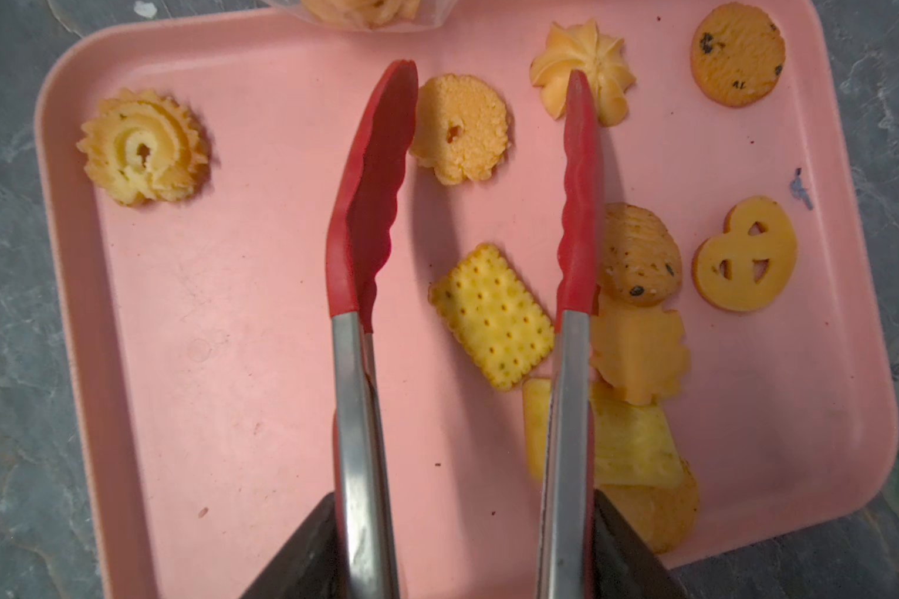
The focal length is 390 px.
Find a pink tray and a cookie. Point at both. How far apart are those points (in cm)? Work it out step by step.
Pink tray: at (191, 286), depth ≈ 14.8 cm
Cookie: at (739, 41), depth ≈ 17.0 cm
Offset in the image plane ≈ 24.2 cm
Depth offset = 17.0 − 14.8 = 2.2 cm
Straight-line distance = √(offset in the image plane² + depth offset²) = √(24.2² + 2.2²) = 24.3 cm
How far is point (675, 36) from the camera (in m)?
0.173
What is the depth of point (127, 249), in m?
0.146
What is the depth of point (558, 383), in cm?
8.5
